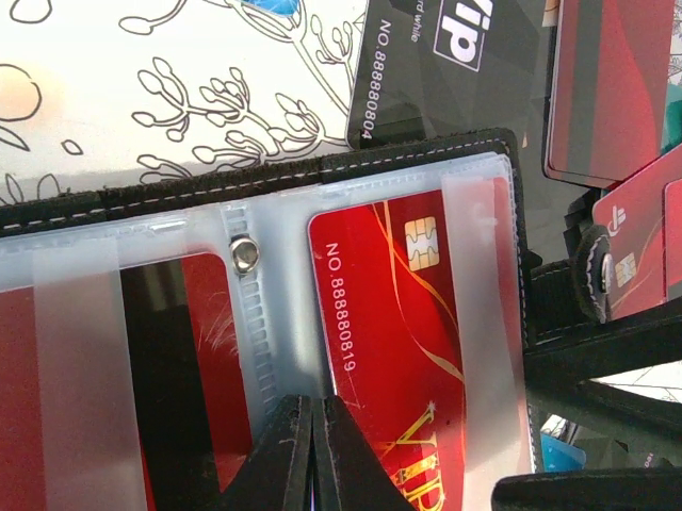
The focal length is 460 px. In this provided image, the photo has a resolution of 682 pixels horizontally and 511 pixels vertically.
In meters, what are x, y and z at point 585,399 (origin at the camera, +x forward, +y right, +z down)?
(0.123, 0.062, 0.037)

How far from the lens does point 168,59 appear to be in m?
0.080

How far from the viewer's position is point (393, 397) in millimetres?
102

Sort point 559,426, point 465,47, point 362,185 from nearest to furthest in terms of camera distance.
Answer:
1. point 362,185
2. point 465,47
3. point 559,426

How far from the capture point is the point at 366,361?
0.097 metres

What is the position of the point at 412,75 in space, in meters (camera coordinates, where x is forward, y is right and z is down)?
(0.108, 0.016, -0.042)

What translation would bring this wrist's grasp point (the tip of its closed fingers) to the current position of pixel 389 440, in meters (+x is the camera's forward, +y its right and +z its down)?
(0.008, 0.016, 0.007)

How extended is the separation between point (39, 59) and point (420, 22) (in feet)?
0.263

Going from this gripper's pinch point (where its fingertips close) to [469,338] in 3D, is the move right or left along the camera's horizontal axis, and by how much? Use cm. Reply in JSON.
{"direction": "right", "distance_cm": 3.6}

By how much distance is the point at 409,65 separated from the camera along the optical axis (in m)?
0.107

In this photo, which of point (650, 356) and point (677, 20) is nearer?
point (650, 356)

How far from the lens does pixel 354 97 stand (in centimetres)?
10.1

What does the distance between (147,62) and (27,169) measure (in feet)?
0.090

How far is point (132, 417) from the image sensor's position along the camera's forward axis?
7.1 cm

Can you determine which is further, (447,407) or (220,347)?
(447,407)

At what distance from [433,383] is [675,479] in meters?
0.045

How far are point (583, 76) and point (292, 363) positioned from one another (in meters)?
0.118

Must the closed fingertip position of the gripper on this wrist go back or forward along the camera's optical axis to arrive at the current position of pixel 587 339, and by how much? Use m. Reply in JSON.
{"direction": "forward", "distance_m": 0.022}

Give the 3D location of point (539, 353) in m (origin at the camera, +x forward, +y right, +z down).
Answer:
(0.122, 0.050, 0.025)

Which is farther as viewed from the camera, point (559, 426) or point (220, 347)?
point (559, 426)

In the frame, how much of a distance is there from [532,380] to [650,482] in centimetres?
5.0

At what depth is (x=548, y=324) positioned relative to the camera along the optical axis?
0.122 m

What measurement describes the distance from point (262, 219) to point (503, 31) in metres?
0.084

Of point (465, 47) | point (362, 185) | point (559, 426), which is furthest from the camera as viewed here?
point (559, 426)

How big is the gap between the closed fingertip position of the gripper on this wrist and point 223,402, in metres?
0.023

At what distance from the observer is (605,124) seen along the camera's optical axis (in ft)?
0.477

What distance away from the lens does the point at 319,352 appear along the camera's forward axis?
9.2cm
